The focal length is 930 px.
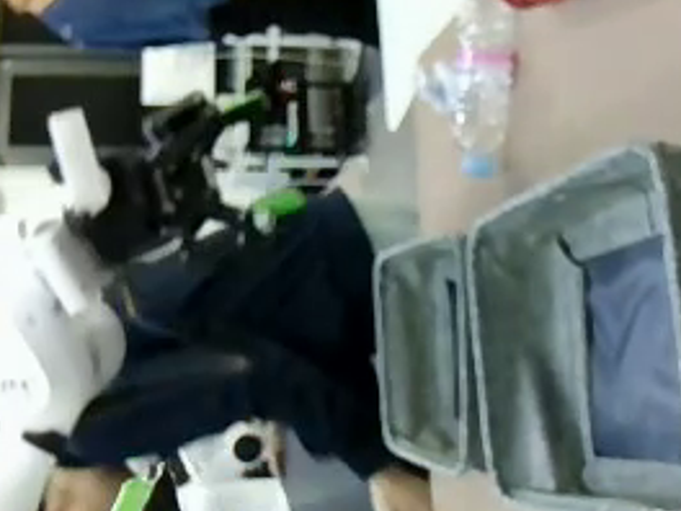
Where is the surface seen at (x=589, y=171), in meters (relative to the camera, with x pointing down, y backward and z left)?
(-0.050, -0.554, -0.150)

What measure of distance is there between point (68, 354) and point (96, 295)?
0.259 feet

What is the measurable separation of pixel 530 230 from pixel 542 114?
146 millimetres

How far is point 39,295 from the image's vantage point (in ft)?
2.39

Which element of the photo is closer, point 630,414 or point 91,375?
point 630,414

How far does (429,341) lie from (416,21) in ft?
2.62

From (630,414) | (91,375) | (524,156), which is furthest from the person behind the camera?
(524,156)

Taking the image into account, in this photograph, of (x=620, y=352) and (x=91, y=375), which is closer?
(x=620, y=352)

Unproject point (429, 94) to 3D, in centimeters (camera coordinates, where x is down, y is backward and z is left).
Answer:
(-20.2, -117.0, -11.1)

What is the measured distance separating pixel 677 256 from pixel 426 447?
1.984 ft

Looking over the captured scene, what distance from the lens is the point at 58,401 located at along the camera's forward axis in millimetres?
761

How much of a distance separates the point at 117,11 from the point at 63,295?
258.0 cm

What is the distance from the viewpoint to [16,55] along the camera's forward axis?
569.4cm

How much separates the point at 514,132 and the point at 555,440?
31.3 centimetres

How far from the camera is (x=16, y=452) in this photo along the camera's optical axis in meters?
0.80

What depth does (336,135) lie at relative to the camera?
5.16m

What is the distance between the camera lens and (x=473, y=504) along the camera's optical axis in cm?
101.2

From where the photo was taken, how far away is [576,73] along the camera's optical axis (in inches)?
29.49

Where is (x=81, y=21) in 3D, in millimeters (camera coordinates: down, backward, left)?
(-785, -3049, 882)

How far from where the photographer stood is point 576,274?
28.57 inches

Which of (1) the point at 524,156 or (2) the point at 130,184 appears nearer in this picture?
(2) the point at 130,184

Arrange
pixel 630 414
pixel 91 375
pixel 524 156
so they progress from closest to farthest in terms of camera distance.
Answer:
1. pixel 630 414
2. pixel 91 375
3. pixel 524 156

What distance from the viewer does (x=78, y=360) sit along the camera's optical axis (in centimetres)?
76.9
